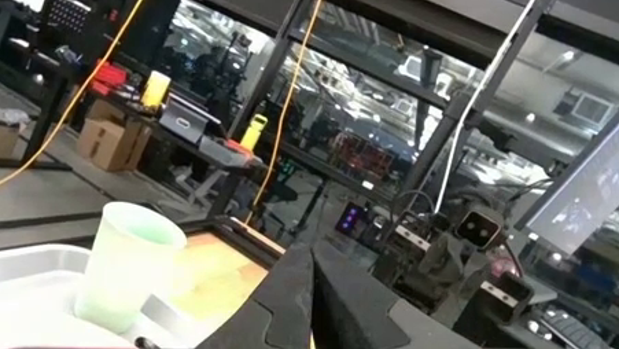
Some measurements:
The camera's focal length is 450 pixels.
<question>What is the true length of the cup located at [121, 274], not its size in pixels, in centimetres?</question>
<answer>~11.6 cm</answer>
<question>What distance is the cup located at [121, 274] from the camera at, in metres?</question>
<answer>~0.396 m</answer>
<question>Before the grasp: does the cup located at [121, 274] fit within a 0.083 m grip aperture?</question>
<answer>yep</answer>
